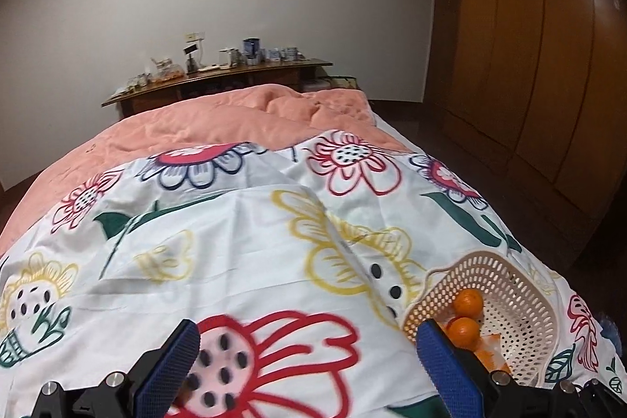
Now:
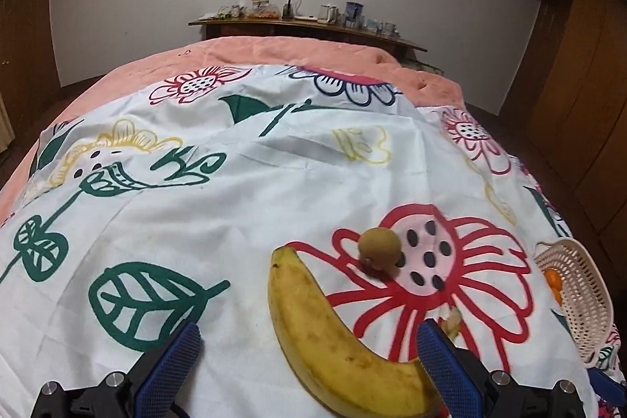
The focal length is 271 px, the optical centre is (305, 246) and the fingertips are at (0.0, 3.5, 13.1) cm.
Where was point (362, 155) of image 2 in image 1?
[169, 273]
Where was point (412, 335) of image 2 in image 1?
out of view
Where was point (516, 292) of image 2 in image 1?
[323, 398]
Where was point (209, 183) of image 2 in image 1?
[61, 341]
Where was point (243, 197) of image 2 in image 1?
[78, 351]
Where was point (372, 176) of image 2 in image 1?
[176, 295]
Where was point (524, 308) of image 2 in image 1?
[333, 417]
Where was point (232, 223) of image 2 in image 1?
[71, 377]
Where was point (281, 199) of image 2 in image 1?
[102, 346]
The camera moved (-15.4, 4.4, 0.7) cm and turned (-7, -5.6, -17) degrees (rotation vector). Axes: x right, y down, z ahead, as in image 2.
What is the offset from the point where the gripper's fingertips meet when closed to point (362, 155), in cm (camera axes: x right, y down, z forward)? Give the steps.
In image 1: (169, 273)
Lens distortion: too large to triangulate
Depth by eye ~ 23.0 cm
Right of the camera ~ 5.1 cm
Down from the camera ~ -8.2 cm
Offset = (right, down, depth) - fingertips = (5.1, -8.2, 23.0) - (0.0, 3.5, 13.1) = (5.1, -11.7, 9.9) cm
Between the fingers? no
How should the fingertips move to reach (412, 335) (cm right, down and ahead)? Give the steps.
In image 1: out of view, so can't triangulate
Depth by eye ~ 14.2 cm
Right of the camera ~ 6.2 cm
Down from the camera ~ 5.2 cm
Offset = (right, down, depth) - fingertips = (6.2, 5.2, 14.2) - (0.0, 3.5, 13.1) = (6.2, 1.7, 1.1) cm
Between the fingers? no
